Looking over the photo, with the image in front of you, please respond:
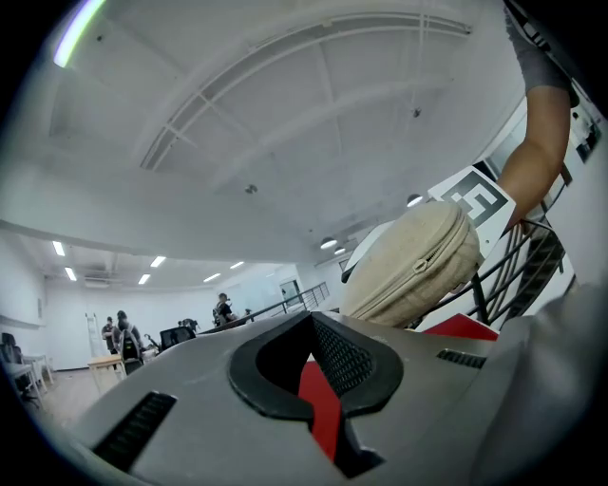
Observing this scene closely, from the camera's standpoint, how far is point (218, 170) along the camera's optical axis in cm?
254.2

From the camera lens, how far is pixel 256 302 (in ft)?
21.486

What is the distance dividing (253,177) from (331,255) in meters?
5.925

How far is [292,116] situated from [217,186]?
86.56 inches

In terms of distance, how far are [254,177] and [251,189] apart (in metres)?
1.078

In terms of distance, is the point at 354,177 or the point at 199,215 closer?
the point at 199,215

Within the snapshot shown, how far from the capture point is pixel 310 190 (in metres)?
4.457

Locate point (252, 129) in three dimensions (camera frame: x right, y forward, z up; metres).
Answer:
(-0.996, 2.089, 1.976)

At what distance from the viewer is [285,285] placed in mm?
6566

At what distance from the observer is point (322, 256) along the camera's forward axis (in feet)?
27.096

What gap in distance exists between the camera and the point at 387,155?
3.890 m

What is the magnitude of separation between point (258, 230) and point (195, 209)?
1983 millimetres

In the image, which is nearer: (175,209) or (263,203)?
(175,209)

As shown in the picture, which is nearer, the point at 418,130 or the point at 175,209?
the point at 175,209

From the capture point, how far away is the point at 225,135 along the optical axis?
1.954 metres

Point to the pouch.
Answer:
(417, 261)

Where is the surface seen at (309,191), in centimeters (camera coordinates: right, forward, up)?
(2.3, 449.8, 159.8)

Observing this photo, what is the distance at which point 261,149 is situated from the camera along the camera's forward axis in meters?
2.552
